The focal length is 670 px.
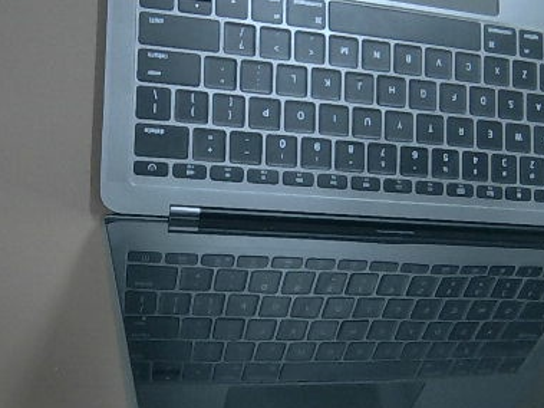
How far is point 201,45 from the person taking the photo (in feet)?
1.113

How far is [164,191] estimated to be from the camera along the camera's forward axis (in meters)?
0.325

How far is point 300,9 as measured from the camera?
35.9 cm

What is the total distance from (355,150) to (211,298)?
0.517 ft

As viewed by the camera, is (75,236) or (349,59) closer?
(75,236)

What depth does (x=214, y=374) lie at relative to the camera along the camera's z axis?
17.3 cm

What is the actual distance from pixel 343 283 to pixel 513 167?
175 mm

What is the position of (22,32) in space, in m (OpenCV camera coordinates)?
(-0.121, -0.083, 0.321)

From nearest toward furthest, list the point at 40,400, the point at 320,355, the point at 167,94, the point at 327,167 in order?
the point at 320,355 → the point at 40,400 → the point at 167,94 → the point at 327,167

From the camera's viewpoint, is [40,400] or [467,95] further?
[467,95]

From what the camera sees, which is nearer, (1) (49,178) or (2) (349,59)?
(1) (49,178)

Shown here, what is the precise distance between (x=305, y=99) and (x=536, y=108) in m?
0.143

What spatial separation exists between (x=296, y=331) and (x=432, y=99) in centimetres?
21.0

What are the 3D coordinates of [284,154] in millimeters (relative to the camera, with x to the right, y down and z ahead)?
(7, -25, 346)

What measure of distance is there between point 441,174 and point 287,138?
9.0cm

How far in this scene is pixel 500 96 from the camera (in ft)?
1.284

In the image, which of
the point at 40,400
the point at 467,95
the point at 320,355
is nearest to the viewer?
the point at 320,355

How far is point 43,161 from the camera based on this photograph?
31.7 centimetres

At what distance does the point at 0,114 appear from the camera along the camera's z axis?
313 millimetres

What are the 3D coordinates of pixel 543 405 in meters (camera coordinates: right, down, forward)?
(0.071, 0.053, 0.177)

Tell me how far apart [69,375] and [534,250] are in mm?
244

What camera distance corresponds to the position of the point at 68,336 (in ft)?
1.020

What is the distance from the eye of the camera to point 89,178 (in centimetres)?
32.3
